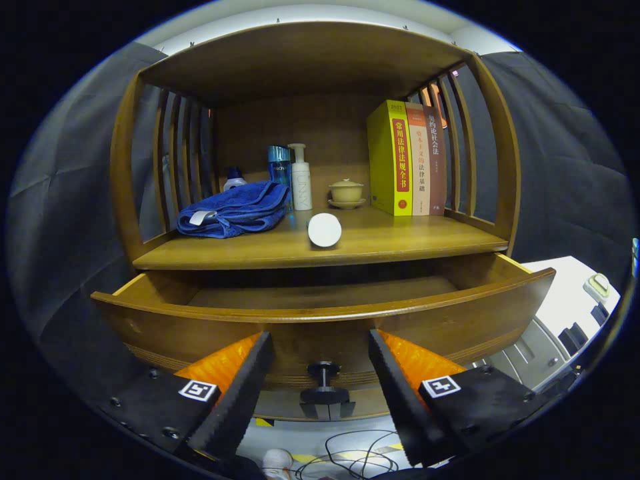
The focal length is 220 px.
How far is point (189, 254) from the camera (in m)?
0.267
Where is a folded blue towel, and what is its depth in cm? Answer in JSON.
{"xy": [235, 210], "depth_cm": 33.1}
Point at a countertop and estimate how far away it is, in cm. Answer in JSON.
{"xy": [421, 240], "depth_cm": 26.7}
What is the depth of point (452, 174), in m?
0.355
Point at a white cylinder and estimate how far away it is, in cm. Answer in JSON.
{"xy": [325, 229], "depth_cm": 24.3}
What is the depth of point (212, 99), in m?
0.381
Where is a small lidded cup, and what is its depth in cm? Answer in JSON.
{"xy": [346, 192], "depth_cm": 48.4}
